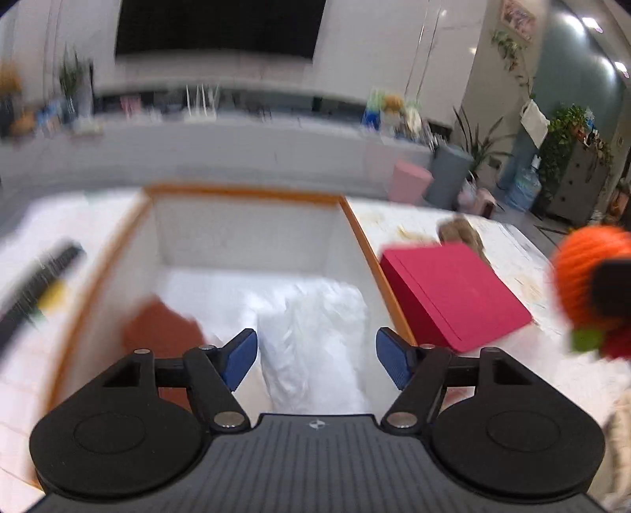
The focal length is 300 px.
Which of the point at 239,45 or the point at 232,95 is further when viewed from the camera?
the point at 232,95

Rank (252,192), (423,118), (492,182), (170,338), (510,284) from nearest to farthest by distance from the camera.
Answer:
1. (170,338)
2. (252,192)
3. (510,284)
4. (423,118)
5. (492,182)

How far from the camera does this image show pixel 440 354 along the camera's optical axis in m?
0.09

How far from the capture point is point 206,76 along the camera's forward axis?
141.2 centimetres

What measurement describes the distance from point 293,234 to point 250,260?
61 millimetres

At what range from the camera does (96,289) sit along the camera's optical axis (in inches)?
6.06

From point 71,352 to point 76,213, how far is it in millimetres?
408

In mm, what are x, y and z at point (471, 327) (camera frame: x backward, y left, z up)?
(-184, -109, -45)

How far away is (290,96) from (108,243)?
163.5cm

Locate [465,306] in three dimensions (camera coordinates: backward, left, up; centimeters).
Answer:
(-20.1, -11.3, -3.3)

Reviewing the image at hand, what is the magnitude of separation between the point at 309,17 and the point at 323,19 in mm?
151

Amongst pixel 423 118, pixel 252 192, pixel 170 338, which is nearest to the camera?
pixel 170 338

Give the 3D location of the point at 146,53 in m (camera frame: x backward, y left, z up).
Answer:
(-1.140, 0.960, 1.186)

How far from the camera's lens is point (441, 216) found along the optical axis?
2.024 feet

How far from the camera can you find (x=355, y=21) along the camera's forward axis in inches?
52.46

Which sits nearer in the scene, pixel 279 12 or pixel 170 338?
pixel 170 338

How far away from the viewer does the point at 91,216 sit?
38.3cm

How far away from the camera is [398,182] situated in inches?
59.39

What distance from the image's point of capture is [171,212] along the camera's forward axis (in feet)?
0.95

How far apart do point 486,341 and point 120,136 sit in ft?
5.98

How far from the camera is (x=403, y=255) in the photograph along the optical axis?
0.778 ft

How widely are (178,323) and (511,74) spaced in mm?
2725
